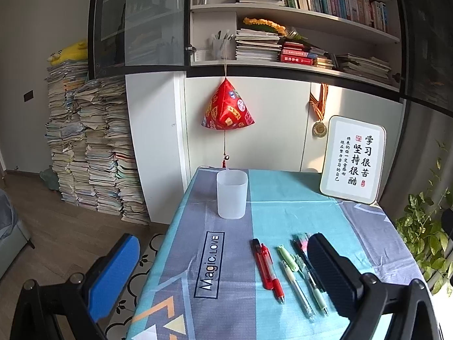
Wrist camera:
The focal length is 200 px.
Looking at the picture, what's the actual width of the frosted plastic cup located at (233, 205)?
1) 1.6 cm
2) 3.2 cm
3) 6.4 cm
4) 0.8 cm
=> 3
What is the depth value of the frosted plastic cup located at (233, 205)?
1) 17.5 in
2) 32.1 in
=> 1
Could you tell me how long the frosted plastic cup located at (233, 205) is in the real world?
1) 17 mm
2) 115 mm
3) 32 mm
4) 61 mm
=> 2
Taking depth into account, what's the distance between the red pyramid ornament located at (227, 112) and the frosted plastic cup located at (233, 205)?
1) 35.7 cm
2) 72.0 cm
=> 1
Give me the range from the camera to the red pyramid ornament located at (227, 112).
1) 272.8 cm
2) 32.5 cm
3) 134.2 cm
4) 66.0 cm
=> 4
